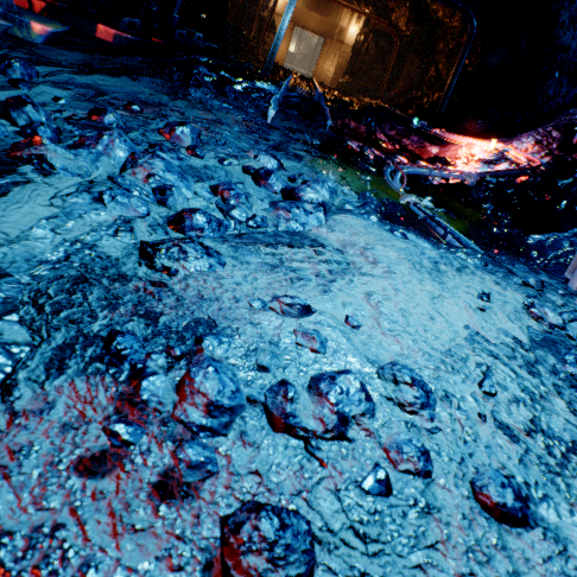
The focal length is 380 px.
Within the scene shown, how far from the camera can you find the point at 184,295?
109 cm

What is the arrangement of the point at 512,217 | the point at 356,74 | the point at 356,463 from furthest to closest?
the point at 356,74
the point at 512,217
the point at 356,463

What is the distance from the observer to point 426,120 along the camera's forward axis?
1075 cm

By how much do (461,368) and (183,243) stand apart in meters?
0.99

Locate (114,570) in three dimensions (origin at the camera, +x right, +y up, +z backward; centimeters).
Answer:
(-23, -37, -51)

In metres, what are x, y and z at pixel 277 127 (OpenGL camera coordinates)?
(-0.12, 1.84, -4.30)

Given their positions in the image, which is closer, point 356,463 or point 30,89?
point 356,463

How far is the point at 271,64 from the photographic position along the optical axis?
35.6ft

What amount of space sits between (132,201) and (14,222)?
392 millimetres

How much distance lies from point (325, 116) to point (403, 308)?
548 cm

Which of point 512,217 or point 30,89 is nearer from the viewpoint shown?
point 30,89

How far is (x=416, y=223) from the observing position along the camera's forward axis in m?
3.15

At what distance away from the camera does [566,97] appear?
7478 mm

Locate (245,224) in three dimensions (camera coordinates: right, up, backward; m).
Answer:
(-0.21, 0.31, -1.82)

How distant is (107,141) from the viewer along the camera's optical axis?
68.5 inches

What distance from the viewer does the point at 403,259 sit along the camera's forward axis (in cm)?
191

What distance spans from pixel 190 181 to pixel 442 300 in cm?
135

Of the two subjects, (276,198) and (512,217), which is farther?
(512,217)

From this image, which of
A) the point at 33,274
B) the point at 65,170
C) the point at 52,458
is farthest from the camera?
the point at 65,170

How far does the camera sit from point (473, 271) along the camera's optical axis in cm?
217

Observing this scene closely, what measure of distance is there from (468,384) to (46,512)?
1066 millimetres

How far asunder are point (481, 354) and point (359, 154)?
396cm

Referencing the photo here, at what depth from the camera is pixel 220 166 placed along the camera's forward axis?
2.37 meters
